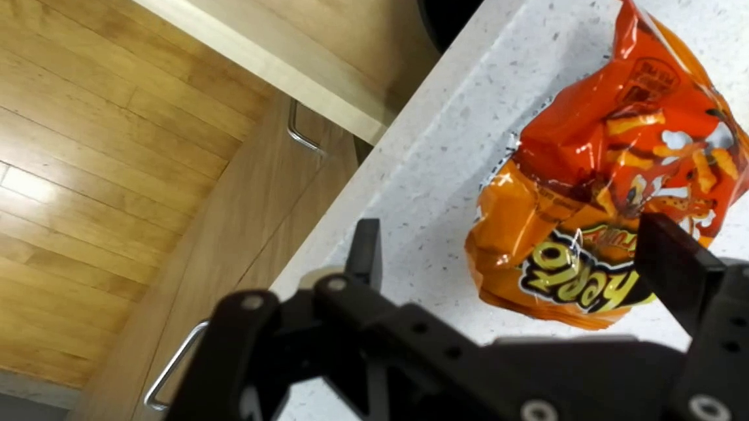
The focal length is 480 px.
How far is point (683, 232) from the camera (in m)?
0.14
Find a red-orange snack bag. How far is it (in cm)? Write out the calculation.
Pixel: (634, 147)
Edges: (527, 313), (703, 69)
Span in the image = sqrt((703 - 527)**2 + (313 - 69)**2) = 301 px
True span ~ 11.0 cm
Depth = focal length * true span / span in the image = 480 * 11.0 / 301 = 17.5 cm
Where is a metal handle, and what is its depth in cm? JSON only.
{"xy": [149, 400], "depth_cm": 36.3}
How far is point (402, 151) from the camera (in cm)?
18.9
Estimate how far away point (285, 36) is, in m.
0.27
